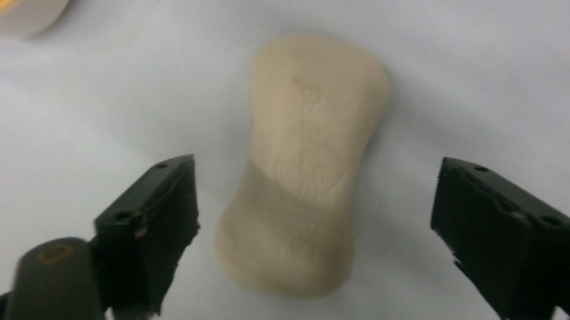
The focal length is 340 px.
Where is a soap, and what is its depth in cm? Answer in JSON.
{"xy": [305, 162], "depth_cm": 10.8}
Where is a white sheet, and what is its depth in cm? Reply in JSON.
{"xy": [495, 53], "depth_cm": 14.4}
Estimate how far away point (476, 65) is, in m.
0.144
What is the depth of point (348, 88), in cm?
11.1
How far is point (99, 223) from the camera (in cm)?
6.4
